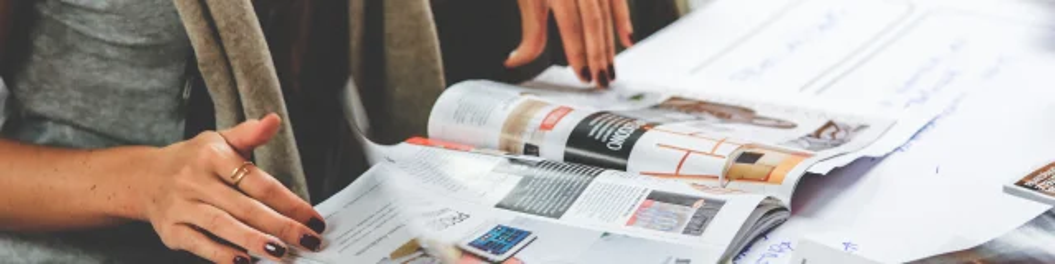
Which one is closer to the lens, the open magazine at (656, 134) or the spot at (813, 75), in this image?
The open magazine at (656, 134), by the look of it.

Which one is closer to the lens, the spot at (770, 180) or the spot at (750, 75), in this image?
The spot at (770, 180), by the look of it.

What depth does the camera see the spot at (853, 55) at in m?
1.35 m, roughly.

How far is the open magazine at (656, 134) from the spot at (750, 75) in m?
~0.22 m

